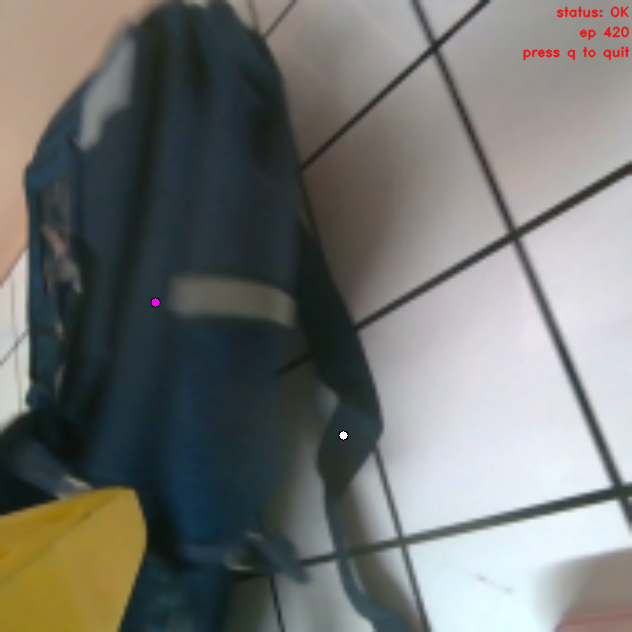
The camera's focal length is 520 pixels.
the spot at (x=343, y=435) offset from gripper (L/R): 1.9 centimetres to the left
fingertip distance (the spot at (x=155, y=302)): 12.9 centimetres
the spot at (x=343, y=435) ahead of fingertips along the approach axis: 13.6 centimetres
